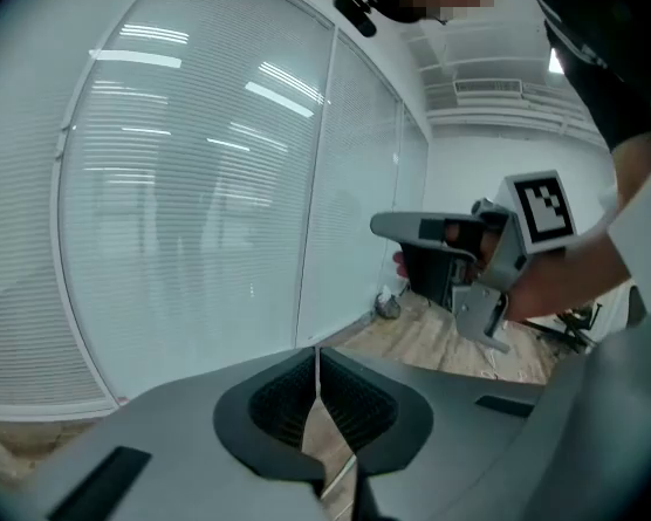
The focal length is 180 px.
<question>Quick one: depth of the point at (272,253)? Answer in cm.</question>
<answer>80.5 cm</answer>
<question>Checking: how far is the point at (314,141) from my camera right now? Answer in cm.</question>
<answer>81.9 cm</answer>
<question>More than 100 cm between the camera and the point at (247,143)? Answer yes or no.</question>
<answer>No</answer>
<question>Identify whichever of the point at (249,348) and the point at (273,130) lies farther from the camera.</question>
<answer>The point at (249,348)</answer>
